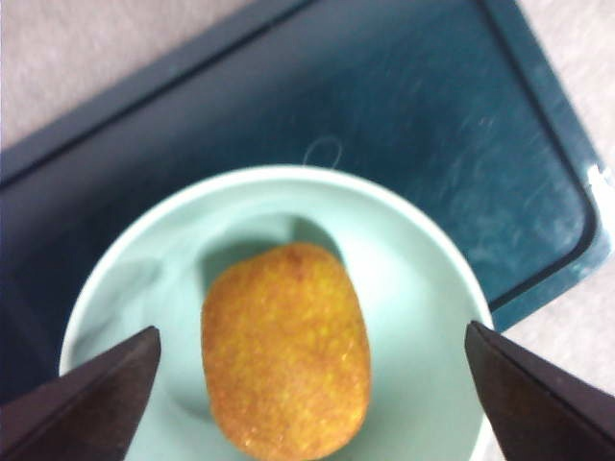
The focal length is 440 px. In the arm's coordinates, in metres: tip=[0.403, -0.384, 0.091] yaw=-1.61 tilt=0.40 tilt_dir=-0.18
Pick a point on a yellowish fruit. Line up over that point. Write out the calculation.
Yellowish fruit: at (286, 351)
Where the gripper would land: (315, 328)
Error right in the image ≈ -0.009 m
Error up in the image ≈ -0.006 m
Image right, in the arm's axes = (cos(yaw), sin(yaw)) = (cos(-1.61), sin(-1.61)) = (-0.039, -0.999)
Image up, in the arm's axes = (-sin(yaw), cos(yaw)) = (0.999, -0.039)
Move = error right × image right + error up × image up = -0.009 × (-0.039, -0.999) + (-0.006) × (0.999, -0.039) = (-0.006, 0.009) m
Goal = tip + move = (0.403, -0.384) + (-0.006, 0.009) = (0.397, -0.375) m
Length of the move = √((-0.006)² + 0.009²) = 0.011 m
Already lined up (within 0.02 m)? 0.011 < 0.02, so yes
